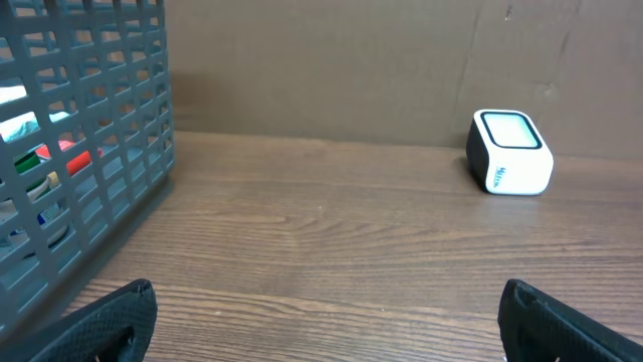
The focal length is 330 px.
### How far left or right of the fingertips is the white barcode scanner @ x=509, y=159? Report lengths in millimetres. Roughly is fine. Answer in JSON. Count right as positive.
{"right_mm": 252}

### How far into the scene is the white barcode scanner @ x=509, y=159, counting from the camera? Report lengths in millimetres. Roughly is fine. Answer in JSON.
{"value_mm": 438}

